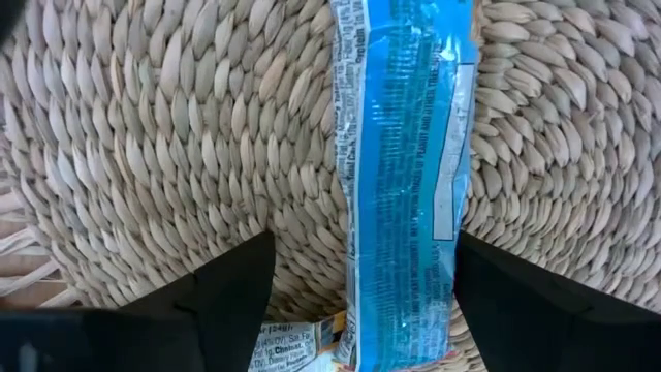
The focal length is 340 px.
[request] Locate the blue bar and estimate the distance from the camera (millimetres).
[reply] (x=360, y=257), 88 millimetres
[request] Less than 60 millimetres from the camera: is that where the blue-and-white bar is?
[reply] nope
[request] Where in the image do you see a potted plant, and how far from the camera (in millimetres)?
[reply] not in view
